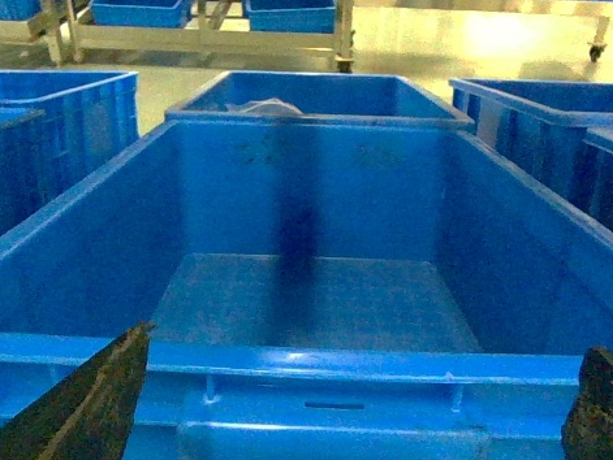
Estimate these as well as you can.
Answer this for the image: the surface at (582, 261) closer to the camera than the surface at (456, 230)? Answer yes or no.
Answer: Yes.
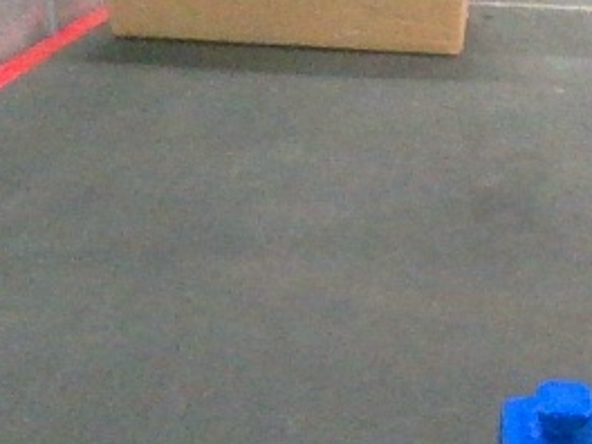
Answer this for the image: the surface at (196, 155) closer to the camera than the surface at (84, 59)? Answer yes or no.
Answer: Yes.
